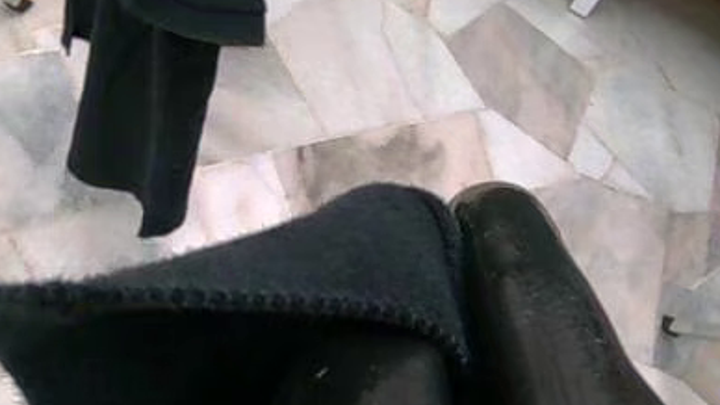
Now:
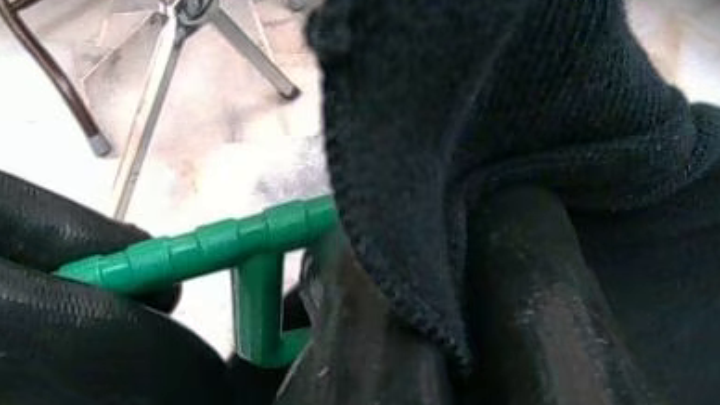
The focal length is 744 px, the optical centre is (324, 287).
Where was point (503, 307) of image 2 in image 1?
on the gripper
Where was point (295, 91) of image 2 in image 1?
[25, 2]
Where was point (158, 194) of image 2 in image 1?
out of view
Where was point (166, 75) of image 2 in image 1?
out of view
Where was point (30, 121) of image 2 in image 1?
out of view
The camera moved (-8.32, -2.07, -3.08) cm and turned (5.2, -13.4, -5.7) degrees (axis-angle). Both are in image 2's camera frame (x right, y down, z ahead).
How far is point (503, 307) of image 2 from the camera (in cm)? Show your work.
Match in image 1: it moves with the camera, so can't triangulate
Depth ~ 6.4 cm
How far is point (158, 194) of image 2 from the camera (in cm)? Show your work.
Match in image 1: out of view, so can't triangulate
Depth ~ 103.0 cm
